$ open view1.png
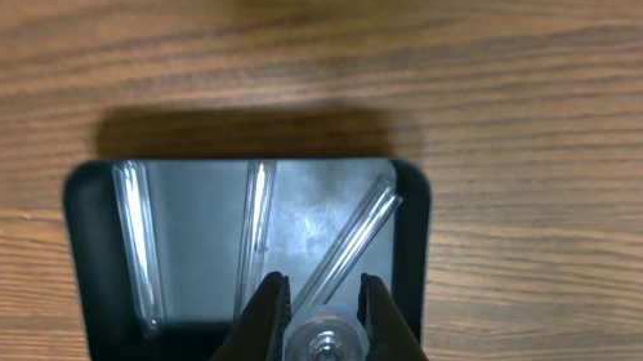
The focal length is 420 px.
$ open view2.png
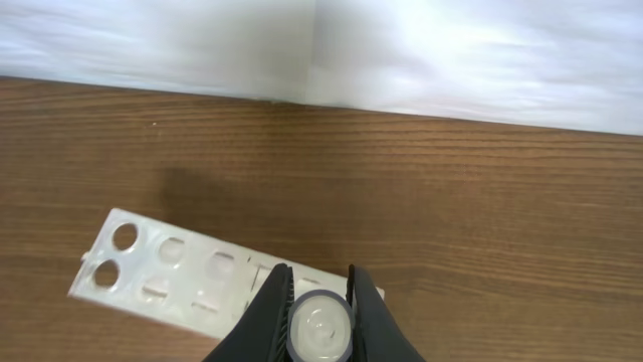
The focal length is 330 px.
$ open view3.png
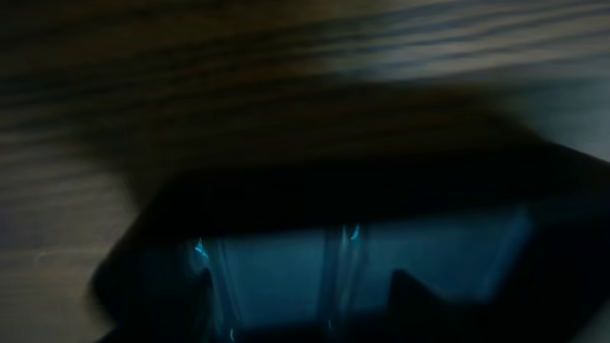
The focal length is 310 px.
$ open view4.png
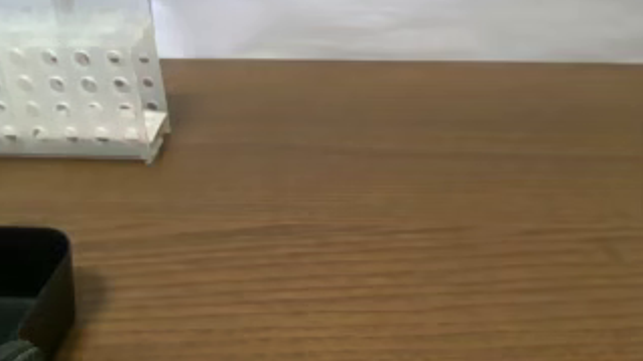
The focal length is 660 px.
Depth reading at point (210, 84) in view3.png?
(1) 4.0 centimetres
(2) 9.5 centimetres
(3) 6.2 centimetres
(2)
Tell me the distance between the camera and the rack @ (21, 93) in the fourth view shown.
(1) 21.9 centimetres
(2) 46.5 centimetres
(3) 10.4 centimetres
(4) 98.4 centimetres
(2)
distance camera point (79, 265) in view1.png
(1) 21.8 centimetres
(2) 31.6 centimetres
(1)
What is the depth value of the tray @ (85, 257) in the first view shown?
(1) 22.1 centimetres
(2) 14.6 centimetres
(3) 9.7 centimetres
(1)
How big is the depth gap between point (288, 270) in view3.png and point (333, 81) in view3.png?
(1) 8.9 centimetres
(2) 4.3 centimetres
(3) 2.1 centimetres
(2)
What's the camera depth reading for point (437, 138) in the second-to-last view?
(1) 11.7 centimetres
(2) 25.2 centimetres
(1)
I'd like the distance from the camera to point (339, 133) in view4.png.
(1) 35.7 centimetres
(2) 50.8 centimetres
(2)
